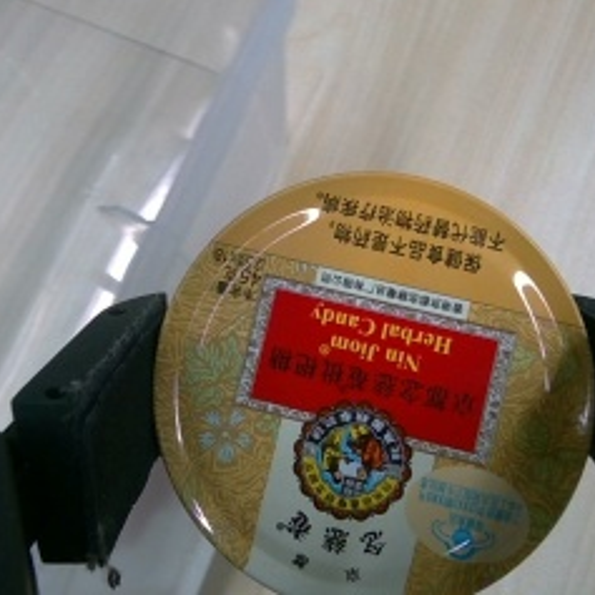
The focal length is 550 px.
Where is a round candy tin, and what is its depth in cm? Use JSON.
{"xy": [372, 400], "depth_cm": 8.1}
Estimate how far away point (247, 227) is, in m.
0.08
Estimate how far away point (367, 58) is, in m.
0.25
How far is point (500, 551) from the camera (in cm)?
8.0
